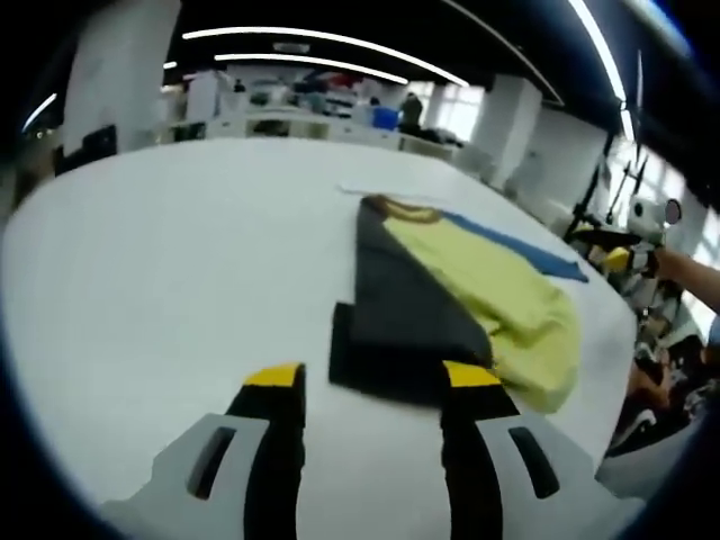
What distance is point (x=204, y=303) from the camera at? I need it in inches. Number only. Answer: 6.7
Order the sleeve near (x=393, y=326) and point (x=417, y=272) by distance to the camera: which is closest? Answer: sleeve near (x=393, y=326)
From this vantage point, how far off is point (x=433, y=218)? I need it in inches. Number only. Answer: 16.3
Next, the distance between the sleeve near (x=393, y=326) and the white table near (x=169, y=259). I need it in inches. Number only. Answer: 9.6
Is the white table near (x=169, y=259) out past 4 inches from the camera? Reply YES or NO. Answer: YES
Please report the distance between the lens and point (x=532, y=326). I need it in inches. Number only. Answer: 8.3
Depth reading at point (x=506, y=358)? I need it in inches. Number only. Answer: 7.1
